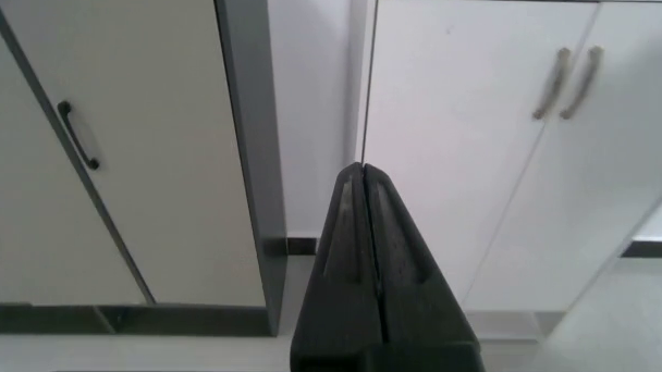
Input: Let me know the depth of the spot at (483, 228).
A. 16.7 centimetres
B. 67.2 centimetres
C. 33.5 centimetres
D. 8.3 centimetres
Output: B
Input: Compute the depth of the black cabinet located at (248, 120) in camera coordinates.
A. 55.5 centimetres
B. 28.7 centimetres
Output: A
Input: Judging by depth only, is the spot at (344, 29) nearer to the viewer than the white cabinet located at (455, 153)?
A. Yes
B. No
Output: B
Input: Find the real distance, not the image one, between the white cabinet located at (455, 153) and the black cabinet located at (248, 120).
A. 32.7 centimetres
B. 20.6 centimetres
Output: A
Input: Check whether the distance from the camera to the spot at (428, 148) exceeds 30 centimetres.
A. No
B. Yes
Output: B
